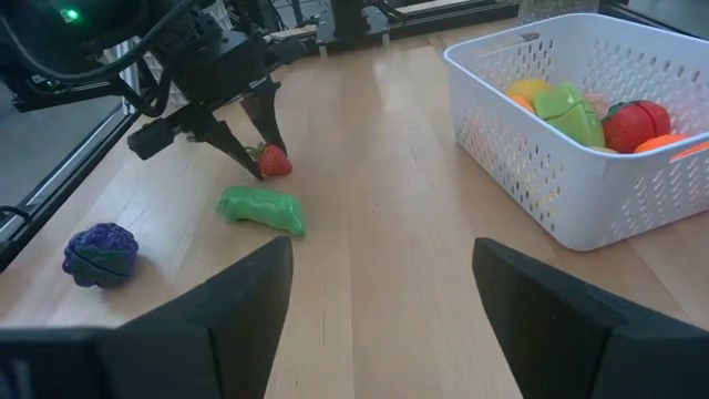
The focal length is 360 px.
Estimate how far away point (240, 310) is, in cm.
6.3
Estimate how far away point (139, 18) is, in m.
0.25
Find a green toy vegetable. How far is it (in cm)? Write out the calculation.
Pixel: (261, 205)
Opposite edges: (259, 222), (268, 189)
Span in the image = √((268 − 259)² + (222 − 189)²) = 34 px
Actual span ≈ 2.8 cm
Distance = focal length × actual span / span in the image = 360 × 2.8 / 34 = 29.6 cm
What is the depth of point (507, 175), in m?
0.28
